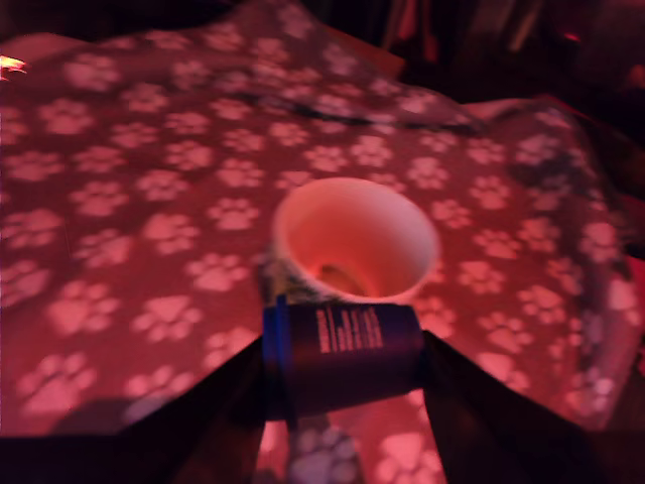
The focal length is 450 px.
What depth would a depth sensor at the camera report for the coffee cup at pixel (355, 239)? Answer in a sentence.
Relative to the camera, the coffee cup at pixel (355, 239) sits at a depth of 27.4 centimeters.
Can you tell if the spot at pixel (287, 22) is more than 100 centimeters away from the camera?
no
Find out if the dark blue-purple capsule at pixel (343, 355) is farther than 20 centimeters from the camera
no
